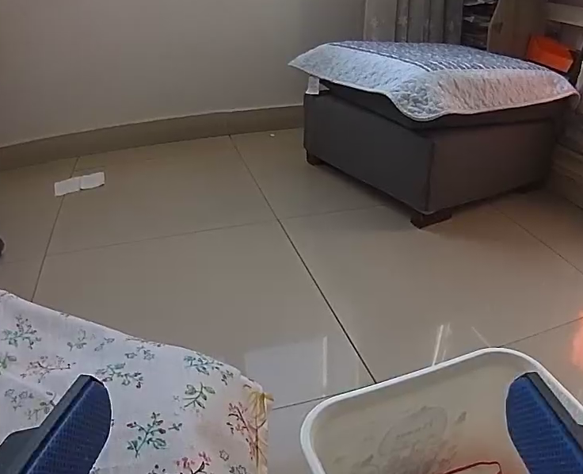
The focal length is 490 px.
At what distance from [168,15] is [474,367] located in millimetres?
1611

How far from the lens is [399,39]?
1.576 m

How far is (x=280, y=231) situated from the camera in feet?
3.776

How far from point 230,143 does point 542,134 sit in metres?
1.056

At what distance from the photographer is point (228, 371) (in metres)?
0.424

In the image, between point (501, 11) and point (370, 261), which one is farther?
point (501, 11)

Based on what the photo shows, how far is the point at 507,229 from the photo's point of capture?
1143 millimetres

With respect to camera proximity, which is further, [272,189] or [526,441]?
[272,189]

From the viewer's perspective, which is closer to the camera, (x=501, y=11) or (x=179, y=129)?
(x=501, y=11)

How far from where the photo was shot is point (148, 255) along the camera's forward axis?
3.516 feet

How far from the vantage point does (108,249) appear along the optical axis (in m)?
1.098

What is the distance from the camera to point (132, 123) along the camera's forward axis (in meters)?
1.730

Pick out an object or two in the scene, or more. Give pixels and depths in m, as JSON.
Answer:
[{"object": "white bin", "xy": [352, 410], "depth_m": 0.365}]

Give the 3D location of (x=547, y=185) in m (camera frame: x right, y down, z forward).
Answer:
(0.785, -0.160, 1.351)

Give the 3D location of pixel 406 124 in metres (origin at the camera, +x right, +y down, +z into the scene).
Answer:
(0.261, -0.259, 1.076)

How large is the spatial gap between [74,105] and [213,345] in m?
1.258

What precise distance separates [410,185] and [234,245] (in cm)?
43.8

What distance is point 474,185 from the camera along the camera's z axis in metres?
1.174
